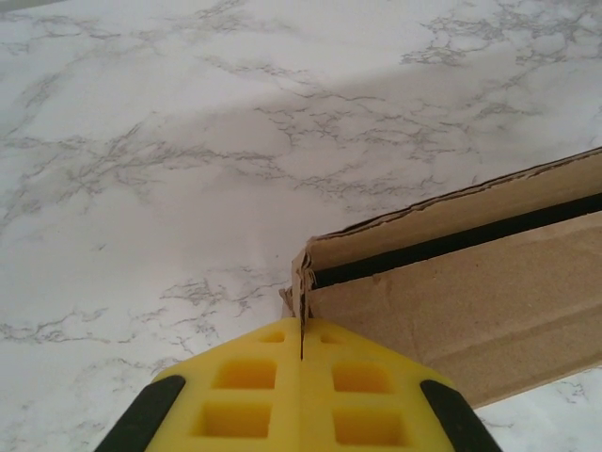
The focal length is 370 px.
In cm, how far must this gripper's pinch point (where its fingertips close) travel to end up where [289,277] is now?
19.9

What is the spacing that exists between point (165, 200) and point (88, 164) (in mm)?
79

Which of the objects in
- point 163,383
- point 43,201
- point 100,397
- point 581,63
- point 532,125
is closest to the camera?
point 163,383

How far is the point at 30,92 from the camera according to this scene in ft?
1.129

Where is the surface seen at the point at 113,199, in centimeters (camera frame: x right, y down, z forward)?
(-15.9, -2.1, 31.2)

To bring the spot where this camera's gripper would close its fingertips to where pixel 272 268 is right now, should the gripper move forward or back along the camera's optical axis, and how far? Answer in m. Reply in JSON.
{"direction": "forward", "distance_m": 0.200}

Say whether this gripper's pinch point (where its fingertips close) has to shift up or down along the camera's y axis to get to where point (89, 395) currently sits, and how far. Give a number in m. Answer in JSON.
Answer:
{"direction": "down", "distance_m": 0.094}

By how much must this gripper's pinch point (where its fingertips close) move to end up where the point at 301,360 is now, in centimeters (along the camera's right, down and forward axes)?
(-0.1, -0.4, -2.5)

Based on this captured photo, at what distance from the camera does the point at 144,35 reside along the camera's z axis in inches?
14.53

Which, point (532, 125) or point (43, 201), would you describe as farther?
point (532, 125)

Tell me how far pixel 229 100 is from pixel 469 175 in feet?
0.756

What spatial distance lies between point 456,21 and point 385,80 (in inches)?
4.48

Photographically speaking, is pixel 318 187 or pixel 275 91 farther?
pixel 275 91

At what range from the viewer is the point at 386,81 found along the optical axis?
0.357 meters

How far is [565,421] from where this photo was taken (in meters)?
0.264

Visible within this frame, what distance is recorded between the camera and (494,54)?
0.371m

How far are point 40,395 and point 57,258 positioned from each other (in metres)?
0.101

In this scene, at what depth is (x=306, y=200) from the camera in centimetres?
31.5

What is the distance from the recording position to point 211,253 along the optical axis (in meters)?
0.298

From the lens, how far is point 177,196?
31.3 cm

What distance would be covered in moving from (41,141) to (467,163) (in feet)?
1.259

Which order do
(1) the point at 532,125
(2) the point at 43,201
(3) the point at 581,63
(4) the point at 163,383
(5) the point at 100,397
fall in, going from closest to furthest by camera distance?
(4) the point at 163,383, (5) the point at 100,397, (2) the point at 43,201, (1) the point at 532,125, (3) the point at 581,63

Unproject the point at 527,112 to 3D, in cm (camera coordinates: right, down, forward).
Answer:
(21.8, -10.7, 34.9)

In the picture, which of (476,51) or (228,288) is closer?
(228,288)

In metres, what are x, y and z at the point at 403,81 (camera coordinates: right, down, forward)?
(0.102, -0.139, 0.357)

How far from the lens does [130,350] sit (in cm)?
27.3

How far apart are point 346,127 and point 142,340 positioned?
9.73 inches
